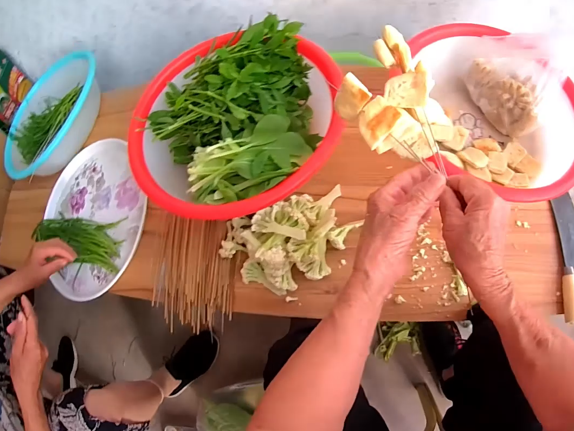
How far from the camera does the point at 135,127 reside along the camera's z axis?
0.525m

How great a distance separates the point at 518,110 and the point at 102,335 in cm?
116.9

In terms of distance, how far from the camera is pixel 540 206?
0.461 metres

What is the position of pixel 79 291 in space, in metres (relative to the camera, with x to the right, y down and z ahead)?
(-0.459, 0.150, 0.606)

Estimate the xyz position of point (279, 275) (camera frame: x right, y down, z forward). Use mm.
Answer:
(-12, 90, 503)

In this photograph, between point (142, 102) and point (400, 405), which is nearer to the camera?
point (142, 102)

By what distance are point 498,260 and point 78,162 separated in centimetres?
88.2

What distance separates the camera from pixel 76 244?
0.647 m

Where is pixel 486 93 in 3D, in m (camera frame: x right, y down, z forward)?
(0.352, -0.231, 0.501)

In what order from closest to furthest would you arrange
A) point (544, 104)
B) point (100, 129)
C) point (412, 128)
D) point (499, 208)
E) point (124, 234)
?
1. point (499, 208)
2. point (412, 128)
3. point (544, 104)
4. point (124, 234)
5. point (100, 129)

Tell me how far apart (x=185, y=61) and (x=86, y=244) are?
42.2cm

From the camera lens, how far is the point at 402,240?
294 mm

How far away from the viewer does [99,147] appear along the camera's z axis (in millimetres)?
709

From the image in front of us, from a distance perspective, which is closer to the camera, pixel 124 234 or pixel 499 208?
pixel 499 208

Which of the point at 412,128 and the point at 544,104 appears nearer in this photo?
the point at 412,128

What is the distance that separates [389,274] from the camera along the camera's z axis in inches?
11.71

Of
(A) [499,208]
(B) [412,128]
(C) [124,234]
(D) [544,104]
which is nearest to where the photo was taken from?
(A) [499,208]

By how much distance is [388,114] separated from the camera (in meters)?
0.328

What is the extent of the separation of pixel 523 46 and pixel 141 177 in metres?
0.683

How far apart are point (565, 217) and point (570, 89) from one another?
0.243m

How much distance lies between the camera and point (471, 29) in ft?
1.474

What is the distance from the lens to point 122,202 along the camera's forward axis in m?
0.652

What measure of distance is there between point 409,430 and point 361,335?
543 mm
